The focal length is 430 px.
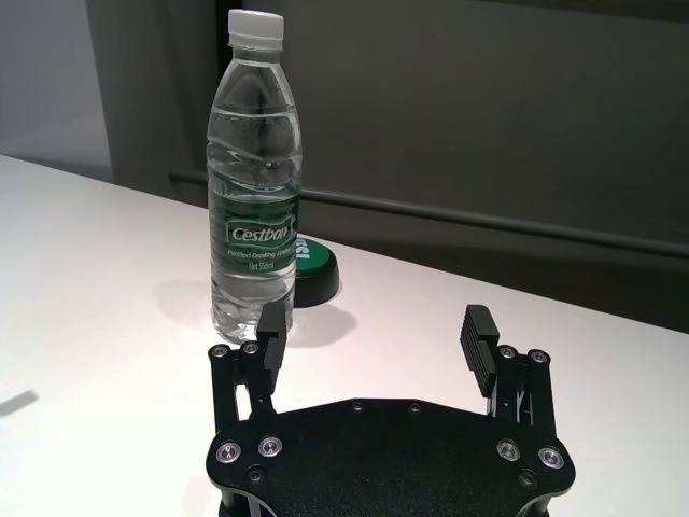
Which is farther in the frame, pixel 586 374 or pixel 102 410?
pixel 586 374

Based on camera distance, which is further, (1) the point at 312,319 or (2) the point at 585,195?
(2) the point at 585,195

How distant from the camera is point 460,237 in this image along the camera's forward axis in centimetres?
96.4

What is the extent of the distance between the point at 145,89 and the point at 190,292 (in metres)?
0.442

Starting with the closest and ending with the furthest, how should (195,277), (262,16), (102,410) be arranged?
(262,16)
(102,410)
(195,277)

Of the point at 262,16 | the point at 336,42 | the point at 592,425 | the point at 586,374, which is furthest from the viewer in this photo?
the point at 336,42

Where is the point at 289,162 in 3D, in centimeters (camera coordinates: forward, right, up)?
(27.0, -3.7, 6.4)

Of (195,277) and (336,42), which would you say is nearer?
(195,277)

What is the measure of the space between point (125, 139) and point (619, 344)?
0.683m

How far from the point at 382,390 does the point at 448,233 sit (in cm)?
71.0

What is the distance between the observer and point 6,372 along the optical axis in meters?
0.278

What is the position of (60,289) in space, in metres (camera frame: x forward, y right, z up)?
(0.366, -0.249, -0.023)

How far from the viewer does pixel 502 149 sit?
0.844 m

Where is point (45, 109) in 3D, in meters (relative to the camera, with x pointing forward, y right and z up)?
(0.593, -0.425, 0.217)

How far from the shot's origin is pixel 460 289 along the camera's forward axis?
1.462 feet

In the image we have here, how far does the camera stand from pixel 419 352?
34.5 cm

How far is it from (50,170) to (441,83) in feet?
2.216

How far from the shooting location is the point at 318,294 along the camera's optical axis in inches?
15.08

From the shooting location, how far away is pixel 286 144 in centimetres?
26.5

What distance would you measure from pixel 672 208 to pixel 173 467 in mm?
978

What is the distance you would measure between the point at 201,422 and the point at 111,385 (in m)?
0.071

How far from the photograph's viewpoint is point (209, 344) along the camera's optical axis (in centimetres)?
32.6

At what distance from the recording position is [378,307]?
39.7 cm
